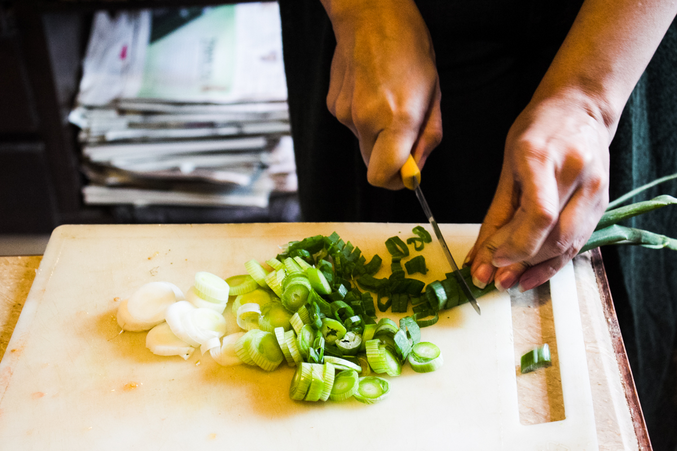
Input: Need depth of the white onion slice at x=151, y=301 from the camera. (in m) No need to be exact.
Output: 0.56
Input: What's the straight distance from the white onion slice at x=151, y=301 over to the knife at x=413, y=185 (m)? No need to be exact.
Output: 0.20
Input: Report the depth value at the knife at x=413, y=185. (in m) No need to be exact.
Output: 0.57
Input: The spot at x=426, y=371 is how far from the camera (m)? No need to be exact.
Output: 0.54
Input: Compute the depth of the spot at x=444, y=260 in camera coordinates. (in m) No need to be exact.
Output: 0.62
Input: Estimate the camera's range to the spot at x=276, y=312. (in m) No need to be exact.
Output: 0.57
